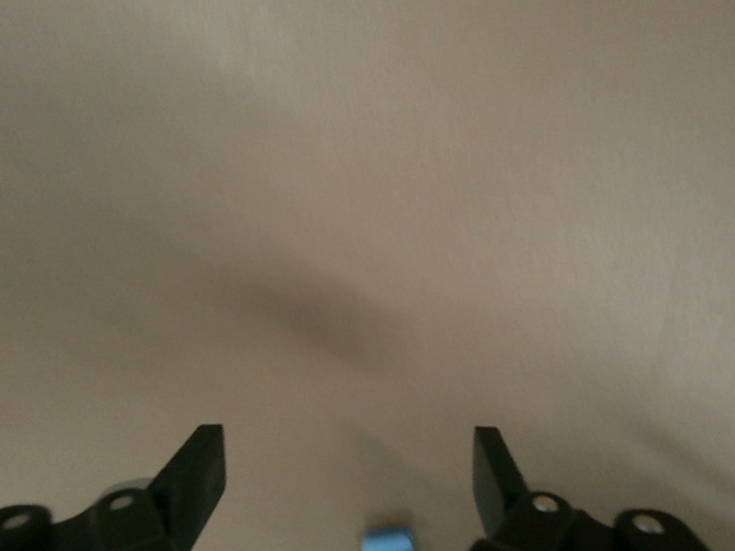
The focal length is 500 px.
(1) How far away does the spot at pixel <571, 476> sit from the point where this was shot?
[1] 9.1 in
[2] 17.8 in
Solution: 1
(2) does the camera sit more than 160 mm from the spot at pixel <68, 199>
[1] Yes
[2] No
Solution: 1
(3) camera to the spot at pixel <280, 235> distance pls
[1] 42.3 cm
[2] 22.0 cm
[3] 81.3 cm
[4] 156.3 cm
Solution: 2
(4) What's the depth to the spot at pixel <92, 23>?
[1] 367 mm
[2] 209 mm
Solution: 2
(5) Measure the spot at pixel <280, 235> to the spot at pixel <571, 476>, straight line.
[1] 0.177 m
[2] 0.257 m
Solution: 1
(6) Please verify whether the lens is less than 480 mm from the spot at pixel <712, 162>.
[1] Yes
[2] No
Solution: 1
